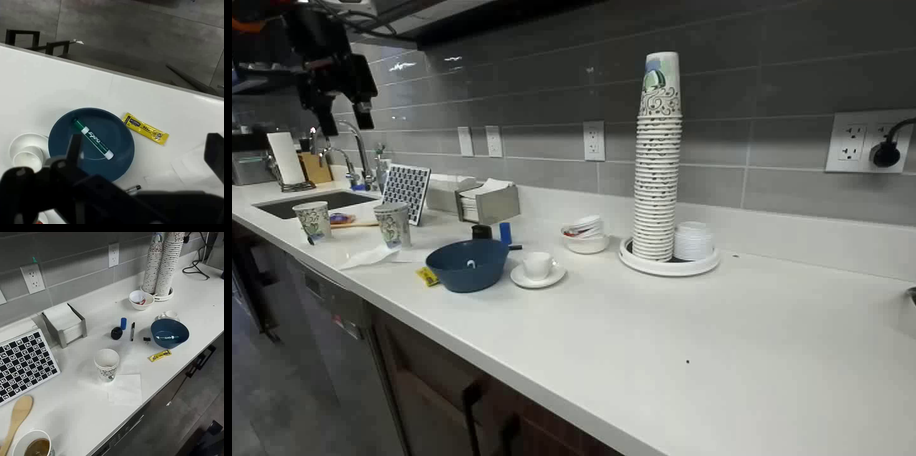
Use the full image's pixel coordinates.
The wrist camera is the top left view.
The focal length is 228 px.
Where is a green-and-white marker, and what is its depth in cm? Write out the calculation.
Location: (94, 139)
Opposite edges: (74, 120), (112, 158)
Span in pixels = √((112 − 74)² + (158 − 120)²) = 54 px
Actual span ≈ 12.2 cm
Distance = focal length × actual span ÷ span in pixels = 228 × 12.2 ÷ 54 = 51.5 cm
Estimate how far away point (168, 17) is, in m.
1.265
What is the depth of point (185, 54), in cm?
132.3
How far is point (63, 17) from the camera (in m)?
1.315
